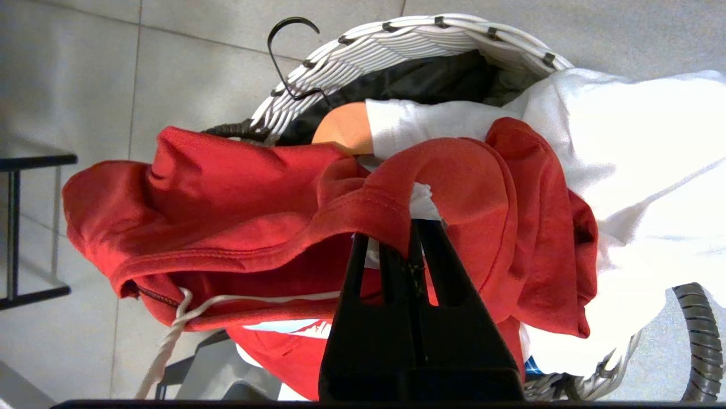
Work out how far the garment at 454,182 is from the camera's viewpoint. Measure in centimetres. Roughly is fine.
13 cm, roughly.
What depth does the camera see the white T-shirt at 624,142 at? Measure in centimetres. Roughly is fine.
Close to 21 cm.
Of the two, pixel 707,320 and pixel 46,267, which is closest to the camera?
That would be pixel 707,320.
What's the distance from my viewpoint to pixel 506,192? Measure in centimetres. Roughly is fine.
15 cm from the camera.
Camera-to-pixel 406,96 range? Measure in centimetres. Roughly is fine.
Estimated at 32 cm.
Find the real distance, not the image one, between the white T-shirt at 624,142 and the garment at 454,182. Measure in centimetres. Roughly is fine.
~14 cm
